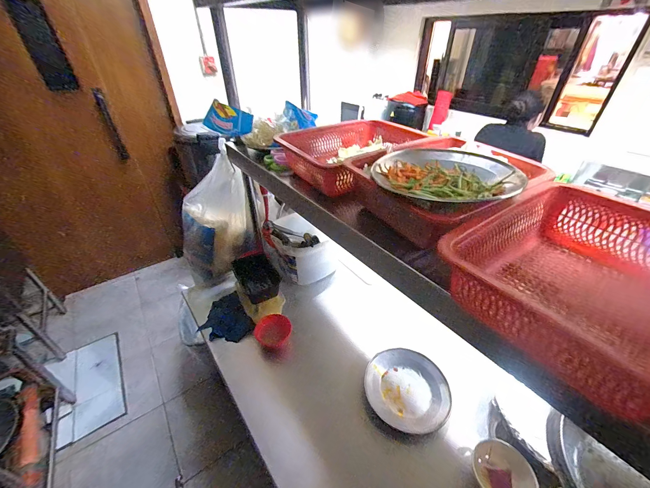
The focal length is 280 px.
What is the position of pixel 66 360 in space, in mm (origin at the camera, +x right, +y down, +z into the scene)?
(-1491, 674, 1610)

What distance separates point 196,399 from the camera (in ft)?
4.805

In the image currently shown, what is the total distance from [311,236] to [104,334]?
179.1 cm

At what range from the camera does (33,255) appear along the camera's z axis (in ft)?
5.168

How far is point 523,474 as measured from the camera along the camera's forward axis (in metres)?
0.530

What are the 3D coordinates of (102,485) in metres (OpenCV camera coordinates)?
(-0.934, 1.014, 1.173)

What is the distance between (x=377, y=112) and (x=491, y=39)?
949 mm

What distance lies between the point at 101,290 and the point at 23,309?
49.1 cm

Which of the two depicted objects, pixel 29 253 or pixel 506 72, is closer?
pixel 29 253

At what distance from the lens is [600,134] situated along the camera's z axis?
5.094 ft

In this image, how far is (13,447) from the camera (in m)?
0.989

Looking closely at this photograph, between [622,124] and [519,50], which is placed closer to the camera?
[622,124]

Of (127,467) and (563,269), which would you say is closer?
(563,269)

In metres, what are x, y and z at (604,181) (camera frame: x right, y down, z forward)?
(1.580, -0.353, 1.576)

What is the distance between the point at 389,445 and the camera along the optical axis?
24.40 inches

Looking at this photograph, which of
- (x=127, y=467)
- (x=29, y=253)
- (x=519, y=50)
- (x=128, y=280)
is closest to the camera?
(x=127, y=467)

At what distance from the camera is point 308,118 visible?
2.330ft

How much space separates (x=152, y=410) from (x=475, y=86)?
300.6cm

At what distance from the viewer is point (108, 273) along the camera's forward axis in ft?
7.240

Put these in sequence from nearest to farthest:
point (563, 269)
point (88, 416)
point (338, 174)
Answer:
point (563, 269), point (338, 174), point (88, 416)

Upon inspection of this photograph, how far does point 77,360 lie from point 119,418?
50.4 cm

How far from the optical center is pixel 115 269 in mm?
2220

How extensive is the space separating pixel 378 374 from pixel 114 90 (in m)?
1.972
